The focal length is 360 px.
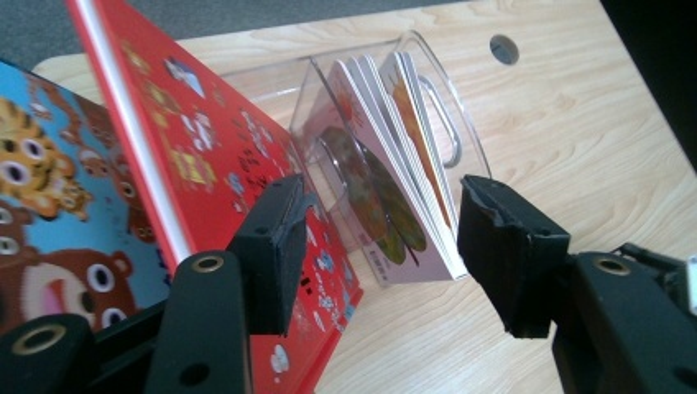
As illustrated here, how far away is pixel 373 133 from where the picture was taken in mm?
242

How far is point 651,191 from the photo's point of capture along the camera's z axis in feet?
1.705

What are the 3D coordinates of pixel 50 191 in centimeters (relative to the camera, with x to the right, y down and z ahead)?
(-11.0, -0.2, 13.0)

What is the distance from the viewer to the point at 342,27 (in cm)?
43.4

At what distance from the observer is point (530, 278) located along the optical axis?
0.075 metres

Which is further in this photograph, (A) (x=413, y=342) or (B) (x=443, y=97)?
(A) (x=413, y=342)

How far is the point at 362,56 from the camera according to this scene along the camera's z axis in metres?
0.249

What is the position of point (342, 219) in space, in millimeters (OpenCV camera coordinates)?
(-6, 22, 349)

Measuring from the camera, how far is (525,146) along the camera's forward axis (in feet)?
1.541

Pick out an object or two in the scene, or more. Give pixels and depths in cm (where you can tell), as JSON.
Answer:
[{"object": "blue book", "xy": [50, 204], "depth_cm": 12.8}, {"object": "holder", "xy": [444, 91], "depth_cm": 27.3}, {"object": "red book", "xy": [189, 155]}]

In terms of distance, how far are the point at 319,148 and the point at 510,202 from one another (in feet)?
0.855

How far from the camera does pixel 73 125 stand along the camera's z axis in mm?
156

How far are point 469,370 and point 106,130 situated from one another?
14.92 inches

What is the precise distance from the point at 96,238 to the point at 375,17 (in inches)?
16.53

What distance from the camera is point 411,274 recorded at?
0.291 meters

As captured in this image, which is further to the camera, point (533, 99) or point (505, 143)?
point (533, 99)

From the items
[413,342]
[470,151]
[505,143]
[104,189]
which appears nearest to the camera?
[104,189]

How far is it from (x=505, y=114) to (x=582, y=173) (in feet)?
0.455
